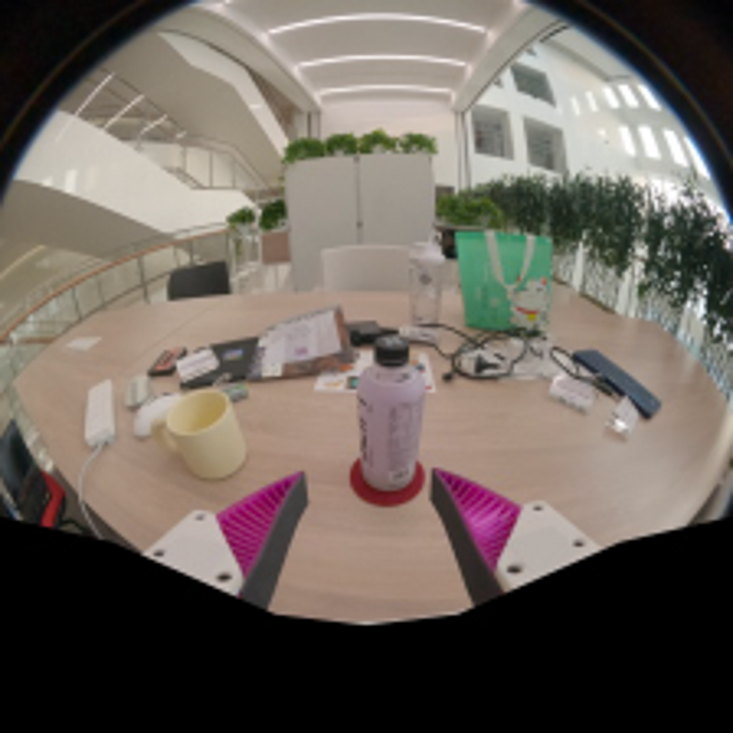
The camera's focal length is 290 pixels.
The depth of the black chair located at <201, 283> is one hundred forty-three centimetres.
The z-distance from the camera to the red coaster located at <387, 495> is thirty centimetres.
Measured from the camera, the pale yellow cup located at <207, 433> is twenty-eight centimetres away.
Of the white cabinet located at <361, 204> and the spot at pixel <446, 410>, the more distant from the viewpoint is the white cabinet located at <361, 204>.
